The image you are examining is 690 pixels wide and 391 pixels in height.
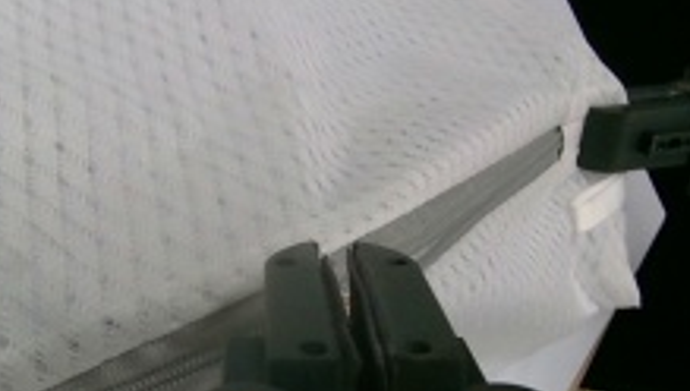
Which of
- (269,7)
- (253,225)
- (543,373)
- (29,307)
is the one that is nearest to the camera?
(29,307)

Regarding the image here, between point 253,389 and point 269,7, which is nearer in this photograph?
point 253,389

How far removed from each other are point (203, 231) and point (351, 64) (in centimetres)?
10.2

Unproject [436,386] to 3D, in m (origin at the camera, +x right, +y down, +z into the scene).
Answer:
(0.010, 0.022, 0.077)

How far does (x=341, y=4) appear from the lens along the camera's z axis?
0.264 meters

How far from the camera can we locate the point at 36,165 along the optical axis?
15.2 centimetres

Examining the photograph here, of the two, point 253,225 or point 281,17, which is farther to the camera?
point 281,17

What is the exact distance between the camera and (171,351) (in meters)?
0.139

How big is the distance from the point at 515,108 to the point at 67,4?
5.55 inches

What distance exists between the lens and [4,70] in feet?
0.517

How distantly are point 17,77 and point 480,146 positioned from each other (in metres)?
0.133

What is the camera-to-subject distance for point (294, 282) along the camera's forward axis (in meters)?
0.100

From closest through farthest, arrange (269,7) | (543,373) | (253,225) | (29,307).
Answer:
1. (29,307)
2. (253,225)
3. (269,7)
4. (543,373)

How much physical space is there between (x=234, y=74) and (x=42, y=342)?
0.363 ft

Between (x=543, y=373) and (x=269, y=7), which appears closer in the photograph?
(x=269, y=7)

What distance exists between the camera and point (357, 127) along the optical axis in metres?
0.223

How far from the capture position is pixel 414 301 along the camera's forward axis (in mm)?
92

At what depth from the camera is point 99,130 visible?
16.8 cm

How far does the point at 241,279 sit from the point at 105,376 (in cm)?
4.3

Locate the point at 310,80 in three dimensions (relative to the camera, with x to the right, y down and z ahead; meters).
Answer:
(-0.012, -0.037, 0.226)

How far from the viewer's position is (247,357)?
87 mm

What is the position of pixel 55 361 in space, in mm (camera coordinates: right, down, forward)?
(-53, 30, 119)

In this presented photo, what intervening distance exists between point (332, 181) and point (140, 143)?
5.6 cm
